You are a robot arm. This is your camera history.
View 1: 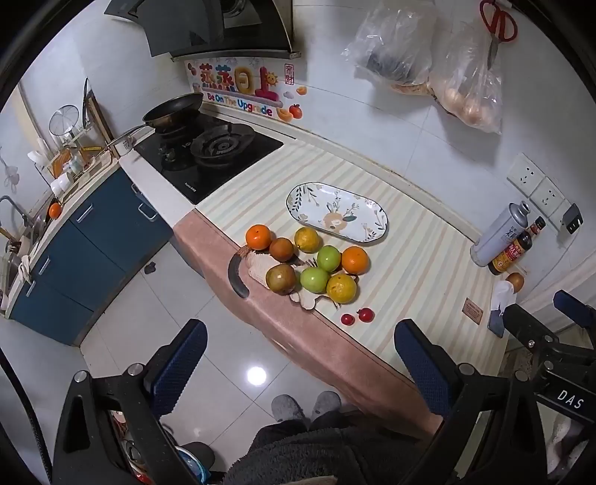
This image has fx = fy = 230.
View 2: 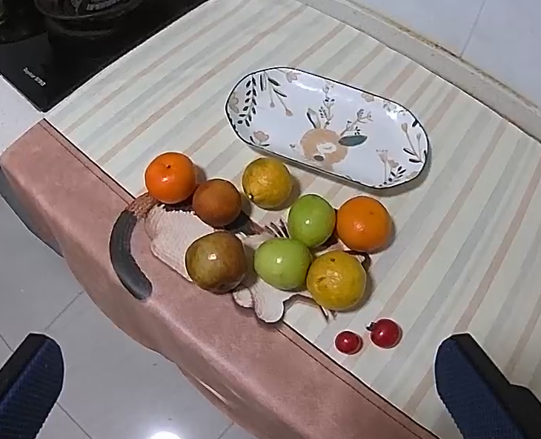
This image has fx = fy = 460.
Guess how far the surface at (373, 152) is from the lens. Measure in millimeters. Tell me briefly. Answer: Looks like 598 mm.
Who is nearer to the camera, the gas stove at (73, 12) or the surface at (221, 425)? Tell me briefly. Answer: the gas stove at (73, 12)
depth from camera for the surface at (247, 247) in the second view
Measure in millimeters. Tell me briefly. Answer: I'd say 531 mm.
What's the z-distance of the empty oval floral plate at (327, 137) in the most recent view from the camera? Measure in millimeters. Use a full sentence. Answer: The empty oval floral plate at (327, 137) in the most recent view sits about 605 mm away.
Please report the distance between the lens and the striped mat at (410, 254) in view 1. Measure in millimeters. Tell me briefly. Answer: Its depth is about 562 mm.
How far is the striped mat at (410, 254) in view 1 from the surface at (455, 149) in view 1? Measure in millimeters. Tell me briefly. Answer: About 319 mm.
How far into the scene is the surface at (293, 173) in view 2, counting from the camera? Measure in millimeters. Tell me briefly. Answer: The depth is 583 mm.
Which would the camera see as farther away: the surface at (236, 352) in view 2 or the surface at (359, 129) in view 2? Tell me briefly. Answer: The surface at (359, 129) in view 2, it's more distant.
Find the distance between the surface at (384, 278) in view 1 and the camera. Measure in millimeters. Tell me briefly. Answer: About 527 mm.
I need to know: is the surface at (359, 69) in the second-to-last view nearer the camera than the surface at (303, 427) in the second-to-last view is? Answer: Yes.
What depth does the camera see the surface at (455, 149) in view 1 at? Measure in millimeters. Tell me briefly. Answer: That's 458 mm.
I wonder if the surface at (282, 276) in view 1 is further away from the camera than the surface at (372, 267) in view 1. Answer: No.
